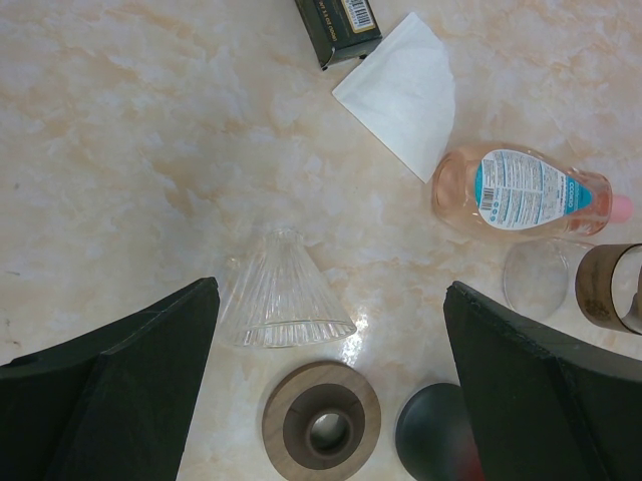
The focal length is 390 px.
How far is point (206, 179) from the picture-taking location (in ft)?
1.015

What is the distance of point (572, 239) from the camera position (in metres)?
0.414

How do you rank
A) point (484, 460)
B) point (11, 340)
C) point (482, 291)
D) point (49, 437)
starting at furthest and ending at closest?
1. point (482, 291)
2. point (11, 340)
3. point (484, 460)
4. point (49, 437)

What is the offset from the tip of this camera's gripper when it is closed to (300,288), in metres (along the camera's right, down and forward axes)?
(-0.022, 0.020, 0.179)

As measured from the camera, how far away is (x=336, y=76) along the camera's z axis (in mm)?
342

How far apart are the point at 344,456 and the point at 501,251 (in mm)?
239

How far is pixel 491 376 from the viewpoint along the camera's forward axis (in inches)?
4.12

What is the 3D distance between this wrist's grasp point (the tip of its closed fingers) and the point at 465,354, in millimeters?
53

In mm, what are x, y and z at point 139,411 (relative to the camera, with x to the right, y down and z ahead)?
(-44, 40, 91)

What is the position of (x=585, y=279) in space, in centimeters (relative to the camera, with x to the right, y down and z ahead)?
(20.4, 3.0, 30.6)

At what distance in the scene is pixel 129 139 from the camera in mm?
295

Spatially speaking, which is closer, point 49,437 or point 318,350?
point 49,437

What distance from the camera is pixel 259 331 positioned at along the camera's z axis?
318 mm

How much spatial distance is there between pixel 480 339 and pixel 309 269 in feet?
0.744

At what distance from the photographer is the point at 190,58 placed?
309 millimetres

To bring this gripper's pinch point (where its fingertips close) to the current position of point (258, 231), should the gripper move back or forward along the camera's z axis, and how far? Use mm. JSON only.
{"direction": "forward", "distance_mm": 171}

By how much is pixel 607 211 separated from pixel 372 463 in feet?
1.043

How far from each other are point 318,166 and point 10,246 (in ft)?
0.767

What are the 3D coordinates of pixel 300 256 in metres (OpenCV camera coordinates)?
(-0.022, 0.013, 0.329)

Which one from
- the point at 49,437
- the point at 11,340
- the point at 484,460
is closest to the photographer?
the point at 49,437

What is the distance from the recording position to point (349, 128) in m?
0.345

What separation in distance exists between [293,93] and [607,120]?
0.356 meters

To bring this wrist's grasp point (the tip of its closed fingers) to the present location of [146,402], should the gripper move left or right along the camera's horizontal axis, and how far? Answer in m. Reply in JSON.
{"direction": "left", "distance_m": 0.044}

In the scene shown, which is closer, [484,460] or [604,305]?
[484,460]

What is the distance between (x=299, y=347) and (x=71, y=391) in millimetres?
268

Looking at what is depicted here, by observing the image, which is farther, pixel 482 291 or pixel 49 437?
pixel 482 291

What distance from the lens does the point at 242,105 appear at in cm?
31.9
